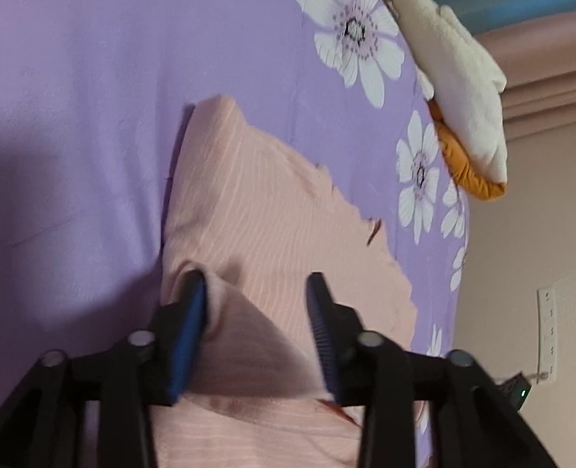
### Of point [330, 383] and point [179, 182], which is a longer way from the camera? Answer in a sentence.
Of point [330, 383] and point [179, 182], the one farther from the camera is point [179, 182].

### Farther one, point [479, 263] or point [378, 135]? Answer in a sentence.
Between point [479, 263] and point [378, 135], the one lying at greater depth is point [479, 263].

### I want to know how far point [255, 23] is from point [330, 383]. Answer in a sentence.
Going straight from point [255, 23] to point [330, 383] covers 26.3 cm.

